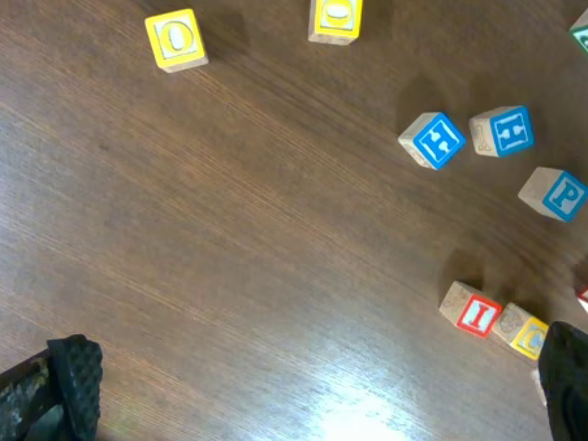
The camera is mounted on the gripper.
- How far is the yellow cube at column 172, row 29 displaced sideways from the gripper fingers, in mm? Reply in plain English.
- 84 millimeters to the left, roughly.
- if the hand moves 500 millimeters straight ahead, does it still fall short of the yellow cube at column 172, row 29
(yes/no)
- no
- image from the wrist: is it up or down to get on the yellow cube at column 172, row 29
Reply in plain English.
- Needs to go up.
